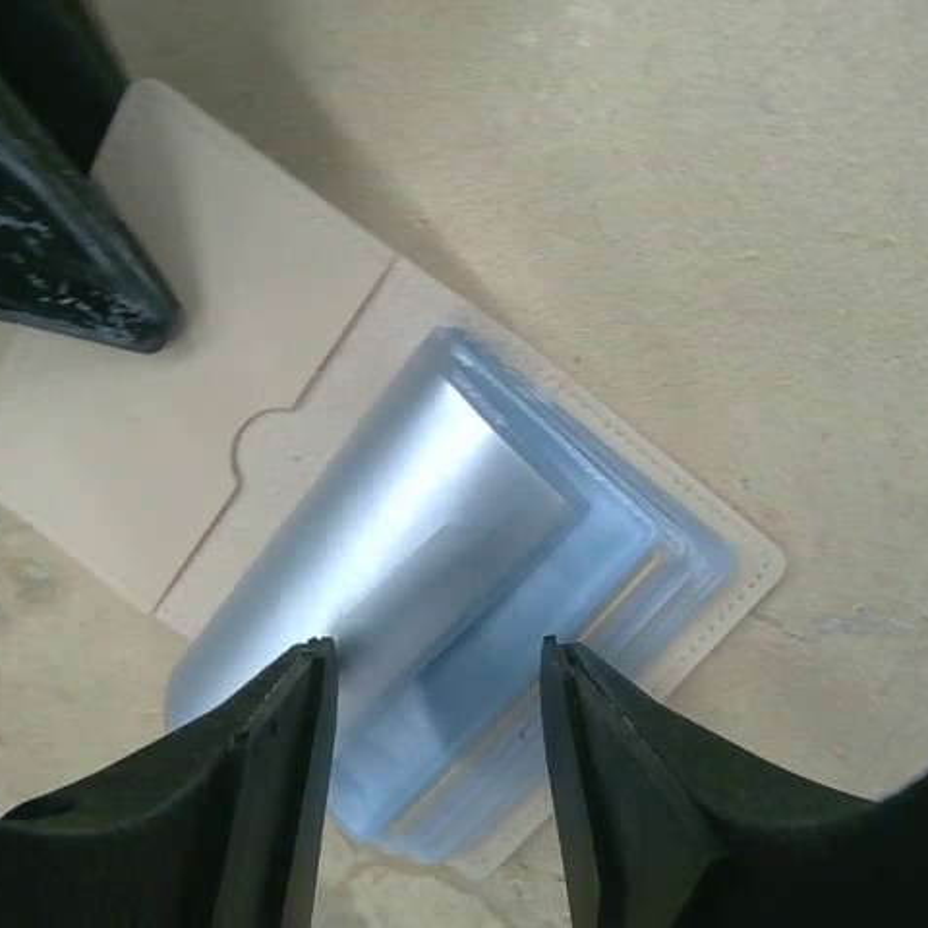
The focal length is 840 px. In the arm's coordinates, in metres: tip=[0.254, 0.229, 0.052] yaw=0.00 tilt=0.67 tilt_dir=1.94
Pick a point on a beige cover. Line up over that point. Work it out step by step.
Beige cover: at (153, 455)
Where the gripper would land: (461, 648)
Offset right in the image ≈ -0.076 m
Offset up in the image ≈ 0.035 m
Image right, in the arm's axes = (cos(yaw), sin(yaw)) = (cos(0.00), sin(0.00)) = (1.000, 0.000)
Image up, in the arm's axes = (-sin(yaw), cos(yaw)) = (0.000, 1.000)
Move = offset right * image right + offset up * image up = -0.076 * (1.000, 0.000) + 0.035 * (0.000, 1.000) = (-0.076, 0.035) m
Target = tip + move = (0.254, 0.229) + (-0.076, 0.035) = (0.178, 0.264) m
Distance to move = sqrt((-0.076)^2 + 0.035^2) = 0.084 m
Lined up to begin with (within 0.02 m)? 0.084 >= 0.02, so no
